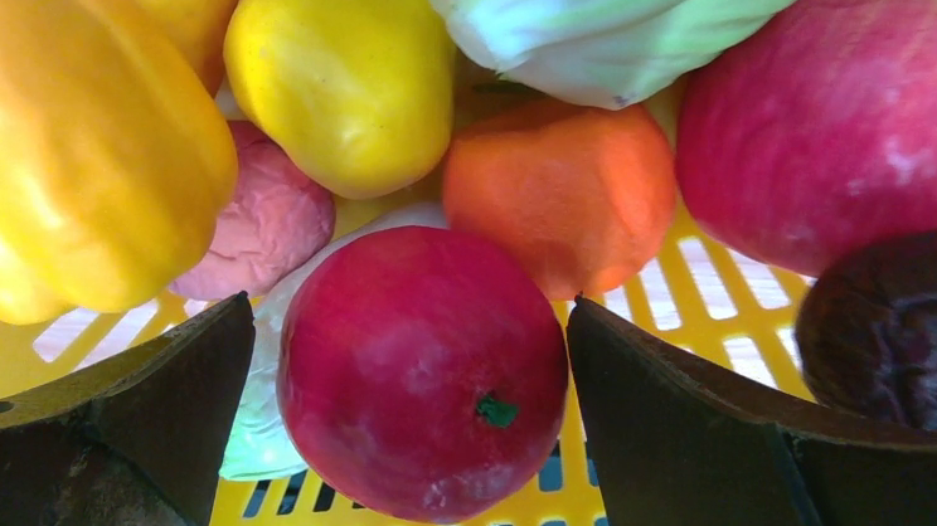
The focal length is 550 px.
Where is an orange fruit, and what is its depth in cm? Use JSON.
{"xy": [558, 194], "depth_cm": 14.5}
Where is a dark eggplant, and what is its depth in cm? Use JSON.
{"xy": [873, 327], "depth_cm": 10.3}
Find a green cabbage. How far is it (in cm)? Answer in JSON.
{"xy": [616, 0], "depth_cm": 10.1}
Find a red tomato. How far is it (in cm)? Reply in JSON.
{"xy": [422, 370], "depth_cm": 11.6}
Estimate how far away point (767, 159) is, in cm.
12.9
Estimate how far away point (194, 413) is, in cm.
10.7
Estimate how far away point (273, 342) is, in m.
0.172
